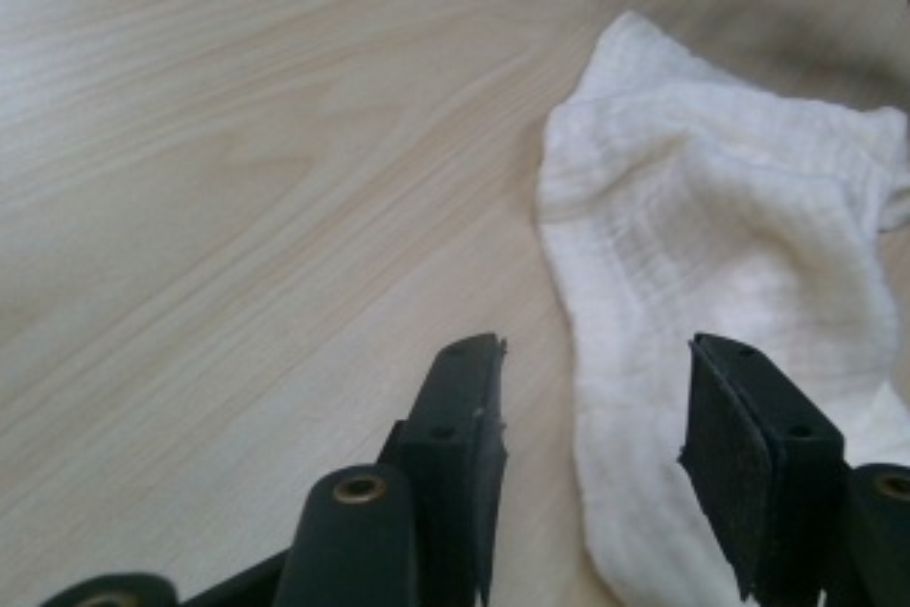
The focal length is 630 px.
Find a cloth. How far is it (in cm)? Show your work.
Position in the image: (724, 191)
Edge pixels: (573, 332), (896, 318)
Span in the image = √((896 − 573)² + (332 − 318)²) = 323 px
True span ≈ 8.5 cm
Distance from the camera = focal length × true span ÷ span in the image = 630 × 8.5 ÷ 323 = 16.6 cm
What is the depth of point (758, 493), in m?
0.075
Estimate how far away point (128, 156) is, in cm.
16.9
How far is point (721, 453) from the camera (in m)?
0.088
